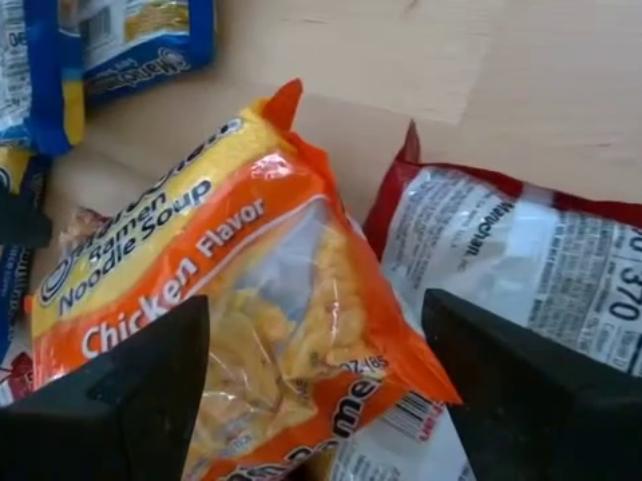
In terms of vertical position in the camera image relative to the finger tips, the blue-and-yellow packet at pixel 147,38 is further up.
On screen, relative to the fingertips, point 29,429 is lower.
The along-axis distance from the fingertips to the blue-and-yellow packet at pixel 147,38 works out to 128 mm.
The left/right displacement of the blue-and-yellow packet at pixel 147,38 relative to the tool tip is 70 mm left.
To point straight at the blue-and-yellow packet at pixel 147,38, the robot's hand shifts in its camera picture up.
